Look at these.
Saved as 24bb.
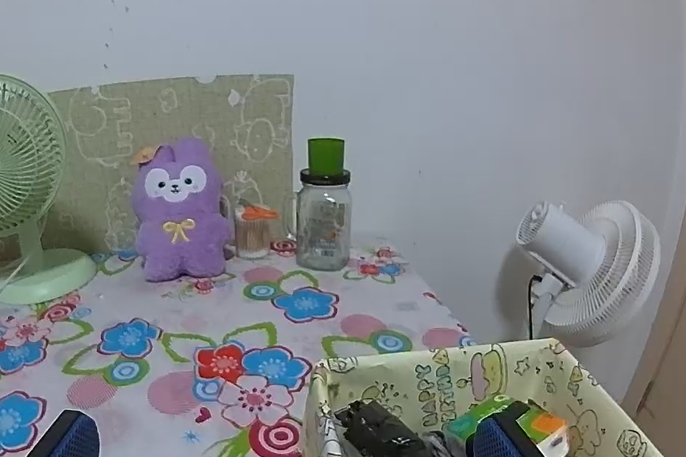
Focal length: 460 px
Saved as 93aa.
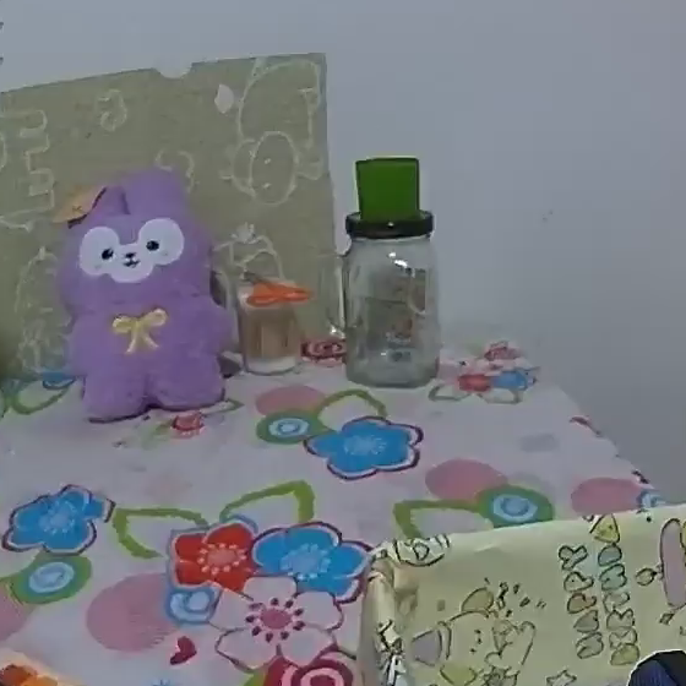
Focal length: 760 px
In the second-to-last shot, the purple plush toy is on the left.
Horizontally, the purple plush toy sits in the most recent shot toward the left.
